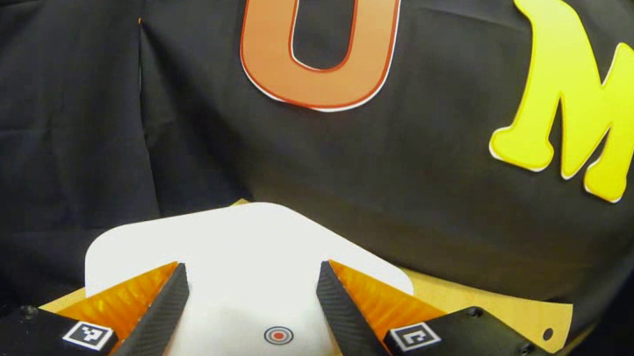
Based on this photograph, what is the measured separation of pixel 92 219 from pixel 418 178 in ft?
2.603

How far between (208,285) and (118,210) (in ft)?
2.196

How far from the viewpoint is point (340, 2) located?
34.1 cm

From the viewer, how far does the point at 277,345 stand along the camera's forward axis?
0.395ft

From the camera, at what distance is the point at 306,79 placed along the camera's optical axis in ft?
1.351

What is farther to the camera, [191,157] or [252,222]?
[191,157]

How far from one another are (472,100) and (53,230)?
999 millimetres

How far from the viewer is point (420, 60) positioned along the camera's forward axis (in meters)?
0.337

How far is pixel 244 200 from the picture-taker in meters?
0.658

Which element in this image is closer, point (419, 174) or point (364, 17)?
point (364, 17)

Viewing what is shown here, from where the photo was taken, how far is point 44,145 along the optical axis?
42.4 centimetres

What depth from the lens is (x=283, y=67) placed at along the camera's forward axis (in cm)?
41.8

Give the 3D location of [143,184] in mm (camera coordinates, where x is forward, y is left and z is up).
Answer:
(649, 459, -29)

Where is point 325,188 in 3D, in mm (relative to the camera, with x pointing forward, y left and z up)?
(479, -15, -20)

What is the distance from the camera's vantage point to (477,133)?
1.128 feet

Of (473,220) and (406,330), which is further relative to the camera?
(473,220)

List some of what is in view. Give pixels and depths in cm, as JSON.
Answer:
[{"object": "lid", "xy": [246, 237], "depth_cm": 21.3}]

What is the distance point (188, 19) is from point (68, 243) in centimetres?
76.8
